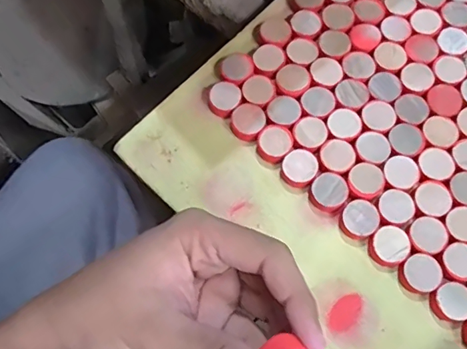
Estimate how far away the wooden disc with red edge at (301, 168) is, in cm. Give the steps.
Edges: (300, 148), (300, 188)
Physical size ~ 2.5 cm
Size in pixels = 188 - 148 = 40 px
Focal length ~ 480 px
Distance = focal length * physical size / size in pixels = 480 * 2.5 / 40 = 30.0 cm
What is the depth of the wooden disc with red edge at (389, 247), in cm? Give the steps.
Edges: (367, 246), (411, 246)
Physical size ~ 2.6 cm
Size in pixels = 411 - 367 = 44 px
Distance = focal length * physical size / size in pixels = 480 * 2.6 / 44 = 28.4 cm
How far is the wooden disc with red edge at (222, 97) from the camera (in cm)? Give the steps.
Edges: (224, 81), (224, 118)
Physical size ~ 2.5 cm
Size in pixels = 118 - 81 = 37 px
Distance = focal length * physical size / size in pixels = 480 * 2.5 / 37 = 32.4 cm
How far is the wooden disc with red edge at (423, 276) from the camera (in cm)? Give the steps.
Edges: (397, 274), (443, 274)
Physical size ~ 2.6 cm
Size in pixels = 443 - 397 = 46 px
Distance = focal length * physical size / size in pixels = 480 * 2.6 / 46 = 27.1 cm
